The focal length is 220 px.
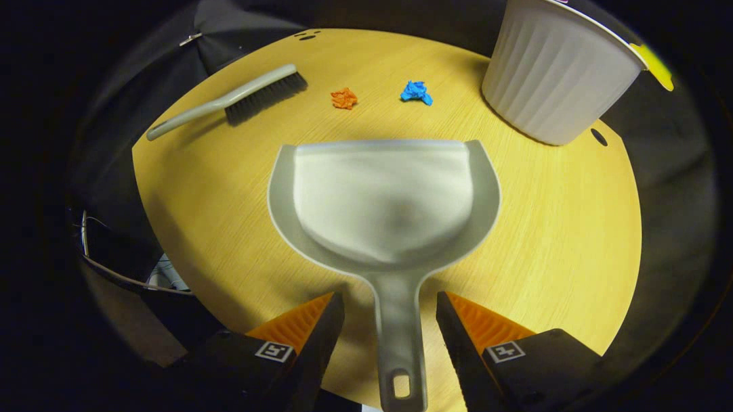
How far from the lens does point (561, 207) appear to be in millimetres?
182

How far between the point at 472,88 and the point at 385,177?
0.255 metres

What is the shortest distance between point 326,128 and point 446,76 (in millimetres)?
236

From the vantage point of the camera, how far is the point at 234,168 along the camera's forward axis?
25.3 centimetres

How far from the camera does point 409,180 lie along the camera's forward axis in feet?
0.674

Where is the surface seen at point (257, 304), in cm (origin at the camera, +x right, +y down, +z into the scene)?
(-11.5, 11.2, 18.0)

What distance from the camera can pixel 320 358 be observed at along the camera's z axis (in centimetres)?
8.3

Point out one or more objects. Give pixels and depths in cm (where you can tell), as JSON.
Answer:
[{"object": "small broom", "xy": [241, 101], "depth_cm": 25.3}, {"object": "blue scrap", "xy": [416, 92], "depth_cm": 25.5}, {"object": "white ribbed garbage bin", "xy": [555, 78]}, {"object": "dustpan", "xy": [390, 206], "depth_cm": 20.0}, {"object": "orange scrap", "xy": [344, 99], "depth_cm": 26.5}]

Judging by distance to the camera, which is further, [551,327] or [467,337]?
[551,327]

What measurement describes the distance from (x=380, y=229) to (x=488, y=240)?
0.348 feet

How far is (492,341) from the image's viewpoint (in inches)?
2.82

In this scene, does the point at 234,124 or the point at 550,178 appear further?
the point at 234,124

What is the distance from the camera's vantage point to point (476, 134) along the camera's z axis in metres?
0.236

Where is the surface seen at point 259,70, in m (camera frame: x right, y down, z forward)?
(-0.258, -0.348, 0.358)

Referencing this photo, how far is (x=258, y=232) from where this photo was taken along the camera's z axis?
0.695 feet

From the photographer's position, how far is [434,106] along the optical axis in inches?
10.36

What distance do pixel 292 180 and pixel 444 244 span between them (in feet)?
0.533

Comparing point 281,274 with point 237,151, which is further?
point 237,151
